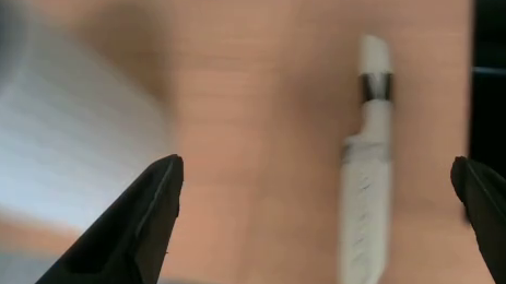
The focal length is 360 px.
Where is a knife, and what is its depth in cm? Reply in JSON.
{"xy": [369, 198], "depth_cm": 32.6}
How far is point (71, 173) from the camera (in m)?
0.268
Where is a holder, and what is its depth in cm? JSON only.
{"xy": [44, 121], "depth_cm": 23.2}
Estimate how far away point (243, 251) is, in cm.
34.8
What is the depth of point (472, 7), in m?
0.381
